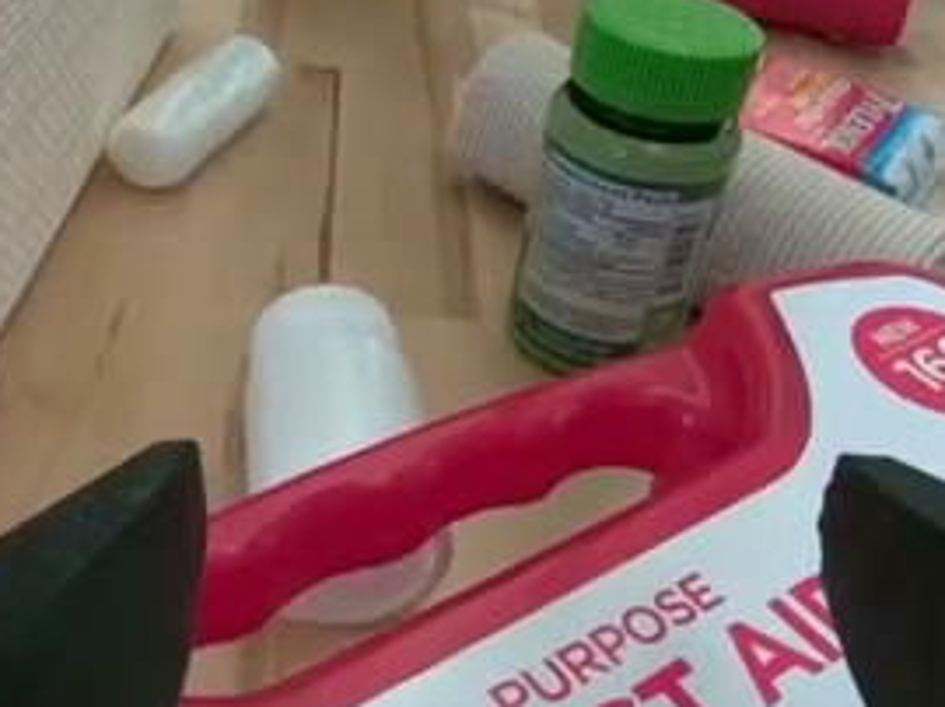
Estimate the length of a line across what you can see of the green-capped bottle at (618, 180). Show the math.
True size: about 5.0 cm
Endpoints: (548, 165), (716, 202)
Size in pixels = sqrt((716 - 548)^2 + (202 - 165)^2) = 172 px
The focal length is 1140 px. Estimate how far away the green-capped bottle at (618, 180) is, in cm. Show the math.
Distance = focal length * true size / size in pixels = 1140 * 5.0 / 172 = 33.1 cm
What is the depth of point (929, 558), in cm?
8.7
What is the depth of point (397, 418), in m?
0.276
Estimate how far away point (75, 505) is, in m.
0.091
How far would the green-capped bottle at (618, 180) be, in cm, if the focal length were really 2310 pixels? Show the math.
Distance = focal length * true size / size in pixels = 2310 * 5.0 / 172 = 67.2 cm
